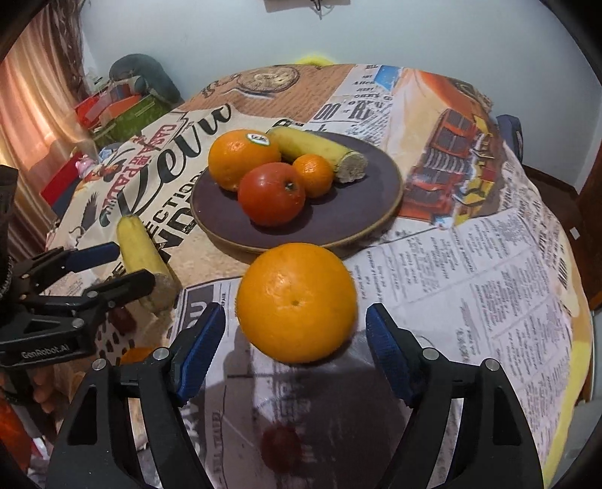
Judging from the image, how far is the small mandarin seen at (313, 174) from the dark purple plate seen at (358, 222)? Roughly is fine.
5 centimeters.
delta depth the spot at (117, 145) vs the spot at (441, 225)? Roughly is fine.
36 centimeters.
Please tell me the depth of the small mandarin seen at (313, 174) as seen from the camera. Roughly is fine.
17 centimeters.
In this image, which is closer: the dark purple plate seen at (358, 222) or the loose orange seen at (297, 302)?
The loose orange.
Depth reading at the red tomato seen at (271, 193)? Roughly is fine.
15 centimeters.
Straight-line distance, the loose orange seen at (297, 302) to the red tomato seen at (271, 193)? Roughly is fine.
8 centimeters.
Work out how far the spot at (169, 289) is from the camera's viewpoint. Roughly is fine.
15 centimeters.
